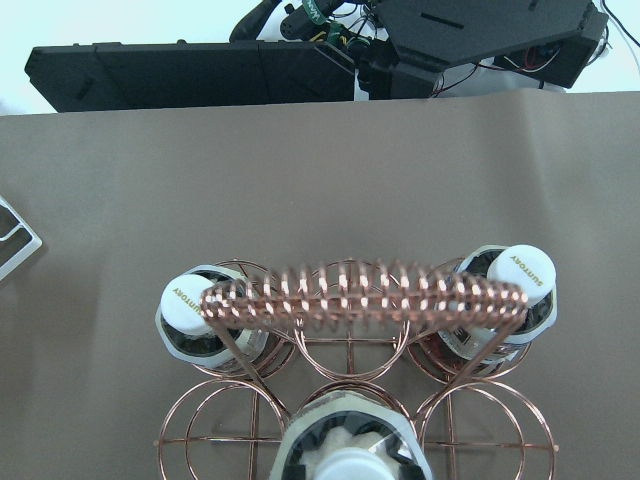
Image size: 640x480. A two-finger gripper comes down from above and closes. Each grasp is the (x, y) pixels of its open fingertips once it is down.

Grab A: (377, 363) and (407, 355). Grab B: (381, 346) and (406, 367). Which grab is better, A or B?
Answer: B

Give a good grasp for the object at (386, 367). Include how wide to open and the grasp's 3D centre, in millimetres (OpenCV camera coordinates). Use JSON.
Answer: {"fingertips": [[381, 347], [404, 370]], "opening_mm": 29, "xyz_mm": [66, 106, 424]}

